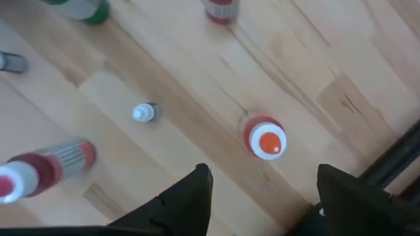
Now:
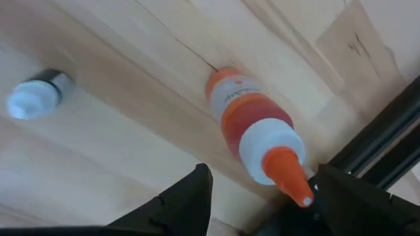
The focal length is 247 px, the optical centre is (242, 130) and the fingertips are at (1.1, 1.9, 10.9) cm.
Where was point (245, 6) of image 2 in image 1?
[267, 75]
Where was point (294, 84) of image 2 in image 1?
[302, 127]
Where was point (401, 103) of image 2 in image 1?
[394, 151]
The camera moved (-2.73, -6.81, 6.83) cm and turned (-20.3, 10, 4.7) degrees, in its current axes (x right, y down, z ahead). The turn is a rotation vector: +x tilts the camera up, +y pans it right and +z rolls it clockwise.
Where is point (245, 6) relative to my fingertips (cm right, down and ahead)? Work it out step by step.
Match in image 1: (267, 75)
Lens distortion: small
With the camera's turn undone = (267, 75) rotated by (20.3, -10, -4.7) degrees = (215, -30)
Shift in y = -30 - 6 = -36 px
Pixels from centre = -30 - 130 = -160 px
Depth = (focal length · move down - pixels from centre · move ahead) / shift = (247 · (-6.81) - (-160) · 6.83) / (-36) = (-1682.07 - (-1092.8)) / (-36) = -589.27 / (-36) = 16.4 cm
Right of the camera = (x - centre x) · depth / focal length = (245 - 242) · 16.4 / 247 = 0.2 cm
Down from the camera = (y - centre y) · depth / focal length = (6 - 130) · 16.4 / 247 = -8.2 cm
Offset = (right, down, depth) - fingertips = (0.2, -8.2, 16.4) - (1.1, 1.9, 10.9) = (-0.9, -10.1, 5.5) cm
Between the fingers? no
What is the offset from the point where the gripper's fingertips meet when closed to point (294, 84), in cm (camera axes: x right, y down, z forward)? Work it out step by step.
Match in image 1: (302, 127)
Lens distortion: small
With the camera's turn undone = (302, 127) rotated by (20.3, -10, -4.7) degrees = (256, 33)
Shift in y = 33 - 84 = -51 px
Pixels from centre = 33 - 130 = -97 px
Depth = (focal length · move down - pixels from centre · move ahead) / shift = (247 · (-6.81) - (-97) · 6.83) / (-51) = (-1682.07 - (-662.51)) / (-51) = -1019.56 / (-51) = 20.0 cm
Right of the camera = (x - centre x) · depth / focal length = (294 - 242) · 20.0 / 247 = 4.2 cm
Down from the camera = (y - centre y) · depth / focal length = (84 - 130) · 20.0 / 247 = -3.7 cm
Offset = (right, down, depth) - fingertips = (4.2, -3.7, 20.0) - (1.1, 1.9, 10.9) = (3.1, -5.6, 9.1) cm
Between the fingers? no
